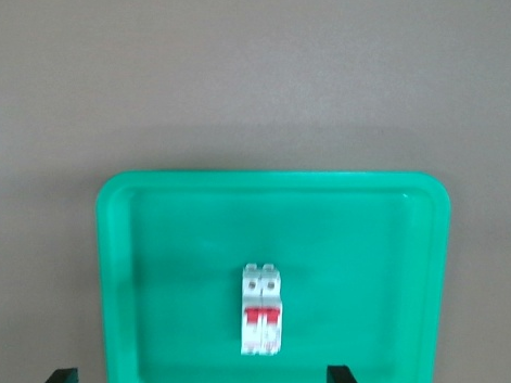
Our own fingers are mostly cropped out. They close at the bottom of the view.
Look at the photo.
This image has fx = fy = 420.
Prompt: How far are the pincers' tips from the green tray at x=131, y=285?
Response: Roughly 0.288 m

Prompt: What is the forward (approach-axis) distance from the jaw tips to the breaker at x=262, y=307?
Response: Roughly 0.205 m

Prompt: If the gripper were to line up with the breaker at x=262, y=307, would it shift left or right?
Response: Right

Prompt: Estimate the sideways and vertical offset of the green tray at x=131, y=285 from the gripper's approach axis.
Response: Left 0.089 m, down 0.039 m

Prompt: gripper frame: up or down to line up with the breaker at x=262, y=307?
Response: Down

